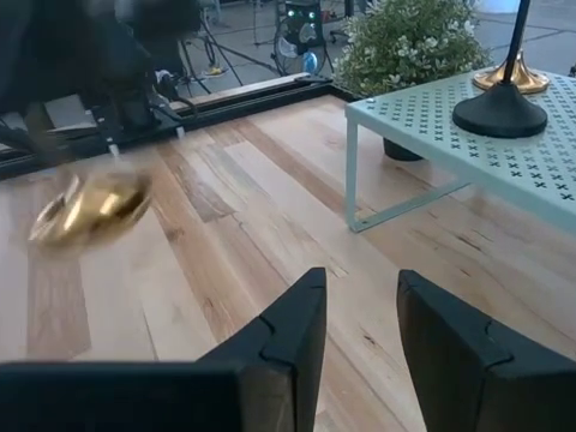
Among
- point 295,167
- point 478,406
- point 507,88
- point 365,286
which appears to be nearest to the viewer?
point 478,406

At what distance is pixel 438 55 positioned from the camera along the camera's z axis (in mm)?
401

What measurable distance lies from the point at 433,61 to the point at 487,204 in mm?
167

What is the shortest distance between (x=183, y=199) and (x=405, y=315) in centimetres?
44.2

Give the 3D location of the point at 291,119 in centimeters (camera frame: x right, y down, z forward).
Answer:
(0.7, -16.9, 68.8)

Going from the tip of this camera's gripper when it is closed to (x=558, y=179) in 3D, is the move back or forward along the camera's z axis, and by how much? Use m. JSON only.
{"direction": "forward", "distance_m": 0.103}

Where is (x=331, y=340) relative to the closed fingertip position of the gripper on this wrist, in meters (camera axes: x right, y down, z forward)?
(0.013, 0.077, 0.193)

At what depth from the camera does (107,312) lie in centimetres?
35.7

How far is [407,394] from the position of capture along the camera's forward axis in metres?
0.255

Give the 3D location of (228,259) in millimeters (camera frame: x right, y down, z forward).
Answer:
(-58, 44, 397)

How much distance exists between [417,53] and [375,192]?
0.161 m

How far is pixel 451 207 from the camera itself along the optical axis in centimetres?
42.2

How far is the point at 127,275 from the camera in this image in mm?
395

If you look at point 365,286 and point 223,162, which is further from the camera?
point 223,162

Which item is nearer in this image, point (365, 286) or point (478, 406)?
point (478, 406)

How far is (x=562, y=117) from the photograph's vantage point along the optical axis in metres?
0.282

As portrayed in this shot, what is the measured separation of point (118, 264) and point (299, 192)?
8.46 inches

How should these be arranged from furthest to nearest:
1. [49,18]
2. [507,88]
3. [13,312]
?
[13,312], [507,88], [49,18]

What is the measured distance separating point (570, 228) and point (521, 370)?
174 mm

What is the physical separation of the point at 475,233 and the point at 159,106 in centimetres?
55.1

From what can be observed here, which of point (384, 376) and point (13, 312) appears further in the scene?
point (13, 312)

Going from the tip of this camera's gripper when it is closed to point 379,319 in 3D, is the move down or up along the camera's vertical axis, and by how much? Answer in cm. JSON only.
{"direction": "down", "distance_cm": 6.4}

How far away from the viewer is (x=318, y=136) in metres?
0.619

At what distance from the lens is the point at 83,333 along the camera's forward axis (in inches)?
13.41

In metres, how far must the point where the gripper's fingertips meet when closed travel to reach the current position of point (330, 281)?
0.249

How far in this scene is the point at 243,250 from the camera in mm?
405

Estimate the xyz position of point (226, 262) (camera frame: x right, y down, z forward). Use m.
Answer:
(-0.060, 0.046, 0.394)
